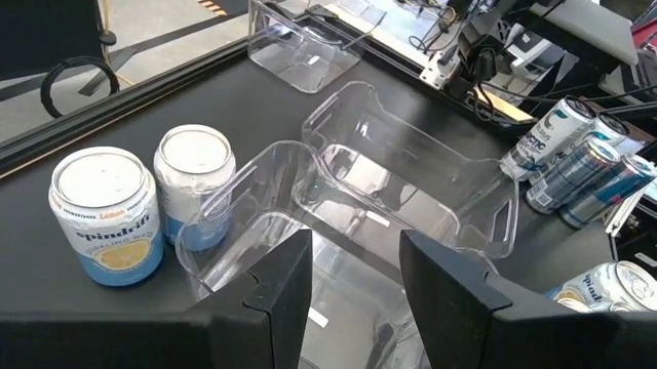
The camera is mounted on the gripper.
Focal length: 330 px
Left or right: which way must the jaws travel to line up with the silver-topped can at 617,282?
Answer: For alignment with the silver-topped can at 617,282, the direction of travel is right.
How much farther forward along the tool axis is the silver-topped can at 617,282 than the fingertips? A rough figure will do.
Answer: Depth-wise, along the approach, the silver-topped can at 617,282 lies in front of the fingers by 7 inches.
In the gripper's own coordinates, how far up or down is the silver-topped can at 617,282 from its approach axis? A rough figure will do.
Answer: In the wrist camera image, the vertical offset of the silver-topped can at 617,282 from the gripper's pointing line is 6 inches down.
